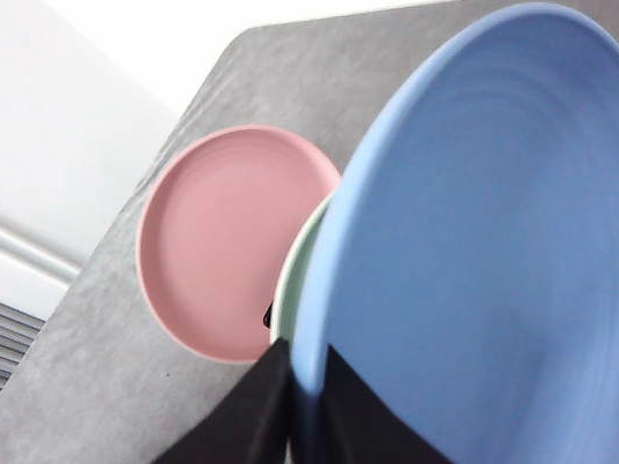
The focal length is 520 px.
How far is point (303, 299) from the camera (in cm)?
9.2
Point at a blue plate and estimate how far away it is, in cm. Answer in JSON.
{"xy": [482, 277], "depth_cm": 15.1}
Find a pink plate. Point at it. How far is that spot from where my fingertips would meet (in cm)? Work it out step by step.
Where the fingertips would meet: at (302, 355), depth ≈ 12.3 cm
Pink plate: at (228, 206), depth ≈ 43.7 cm
Ahead = object depth - fingertip depth = 43.7 - 12.3 = 31.4 cm
Right of the fingertips ≈ -6.0 cm
Down from the fingertips ≈ -5.0 cm
Straight-line distance = √(ahead² + right² + down²) = √(31.4² + (-6.0)² + (-5.0)²) = 32.4 cm
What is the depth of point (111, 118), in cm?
150.5
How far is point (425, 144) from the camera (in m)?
0.129
